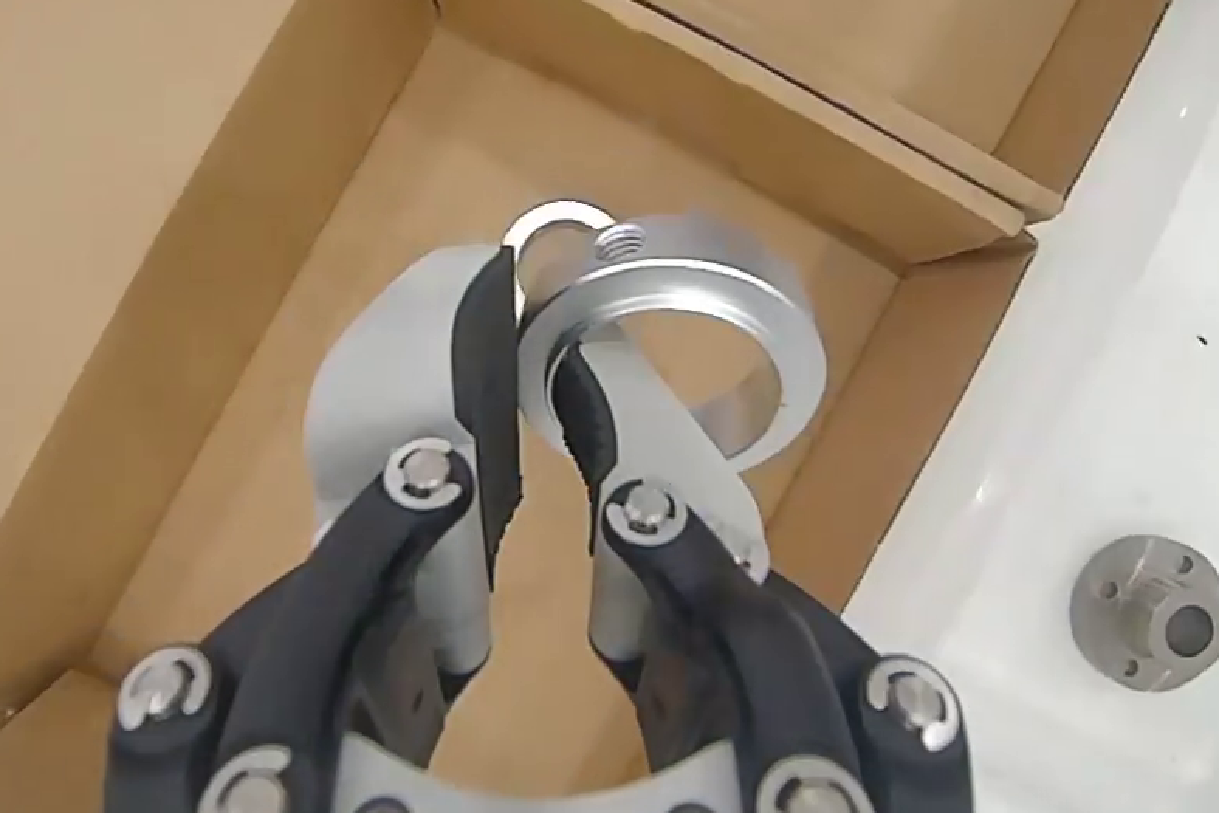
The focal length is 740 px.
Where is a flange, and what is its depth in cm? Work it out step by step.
Location: (1146, 610)
Opposite edges: (1149, 535), (1149, 692)
Size in pixels = 692 - 535 = 157 px
Physical size ≈ 5.6 cm
Distance from the camera = focal length × physical size / size in pixels = 740 × 5.6 / 157 = 26.4 cm
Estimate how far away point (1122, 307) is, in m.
0.27
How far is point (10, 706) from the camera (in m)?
0.26
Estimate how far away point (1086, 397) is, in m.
0.27
